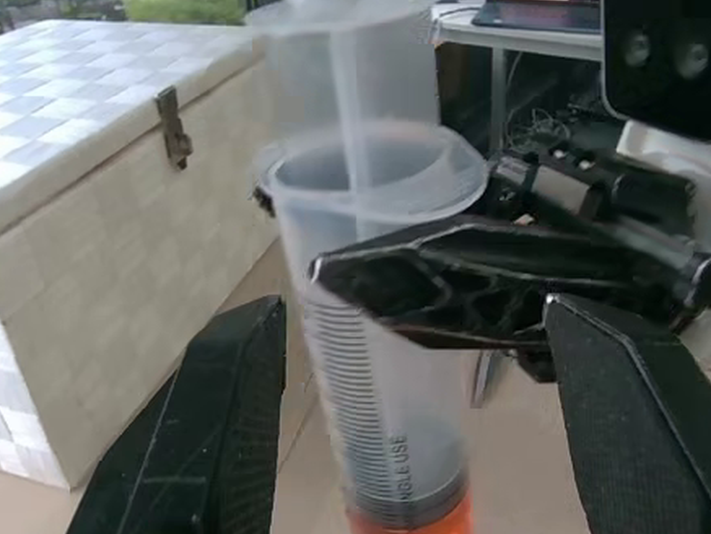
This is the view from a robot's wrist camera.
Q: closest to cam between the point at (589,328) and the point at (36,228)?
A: the point at (589,328)
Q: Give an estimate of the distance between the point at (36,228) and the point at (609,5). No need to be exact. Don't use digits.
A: ten inches
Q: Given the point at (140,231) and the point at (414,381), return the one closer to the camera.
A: the point at (414,381)
